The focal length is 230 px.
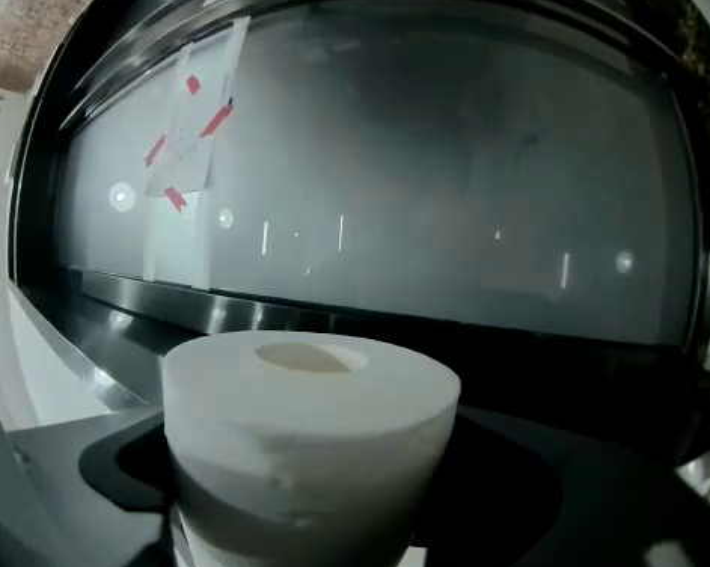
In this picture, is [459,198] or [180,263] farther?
[180,263]

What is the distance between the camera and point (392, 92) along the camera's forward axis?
13.06 inches

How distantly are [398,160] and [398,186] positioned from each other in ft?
0.140

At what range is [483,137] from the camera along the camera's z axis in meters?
0.319

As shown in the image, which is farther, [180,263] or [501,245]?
[180,263]

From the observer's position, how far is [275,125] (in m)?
0.366

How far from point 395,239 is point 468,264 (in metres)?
0.117

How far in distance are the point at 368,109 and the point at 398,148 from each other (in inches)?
3.57

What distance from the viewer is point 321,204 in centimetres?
36.6

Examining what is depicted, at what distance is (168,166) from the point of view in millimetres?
411

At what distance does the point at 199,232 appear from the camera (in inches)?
16.01

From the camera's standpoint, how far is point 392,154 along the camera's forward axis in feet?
1.124

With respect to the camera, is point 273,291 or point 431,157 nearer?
point 431,157

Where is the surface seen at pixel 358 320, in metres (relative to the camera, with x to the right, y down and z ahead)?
(0.005, 0.059, 0.361)

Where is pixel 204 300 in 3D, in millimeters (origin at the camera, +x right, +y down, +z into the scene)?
(-308, 34, 403)

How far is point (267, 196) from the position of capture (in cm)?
37.8

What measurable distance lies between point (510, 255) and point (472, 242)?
0.065m
